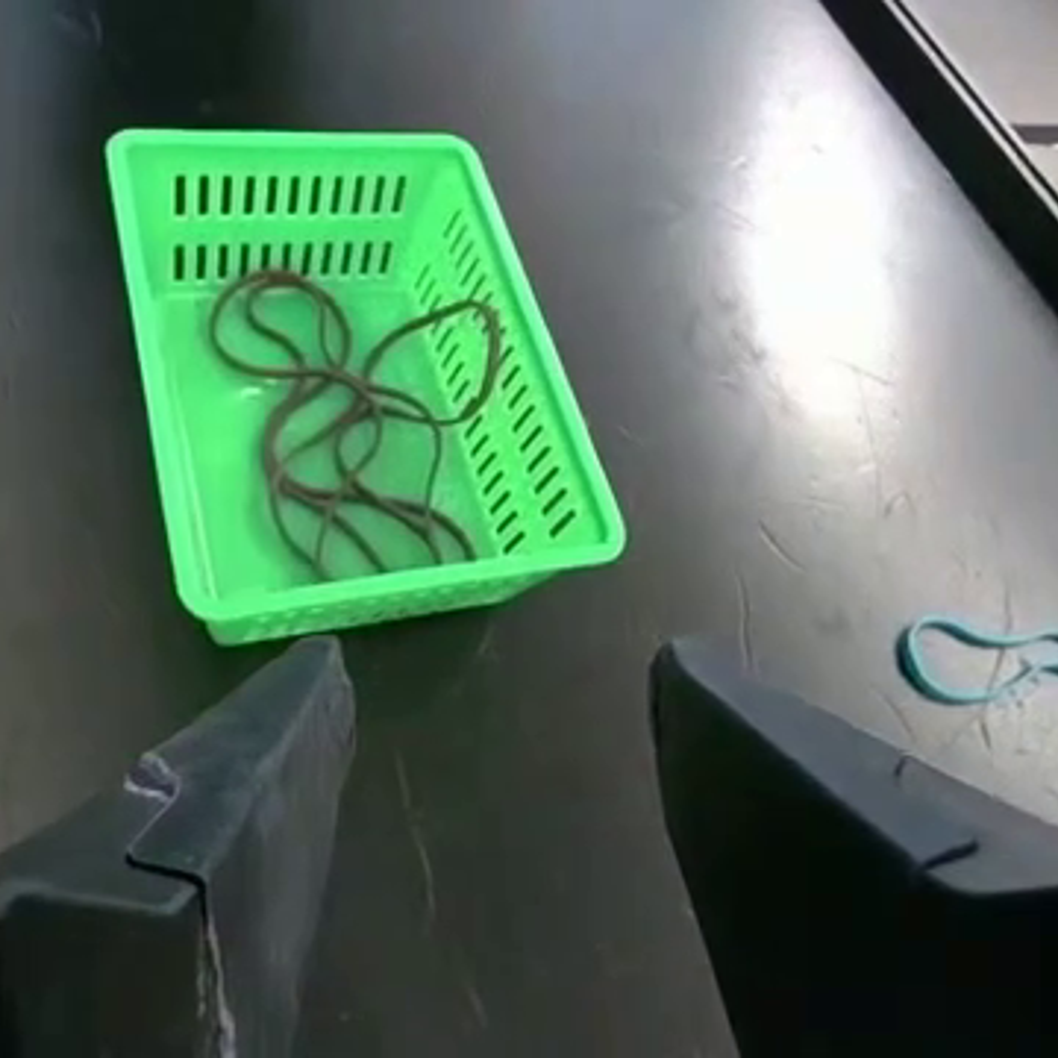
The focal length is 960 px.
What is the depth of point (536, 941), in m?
0.254
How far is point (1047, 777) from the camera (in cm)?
32.4
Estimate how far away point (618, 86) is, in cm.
43.9
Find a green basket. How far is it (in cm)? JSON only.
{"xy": [354, 207], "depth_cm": 31.2}
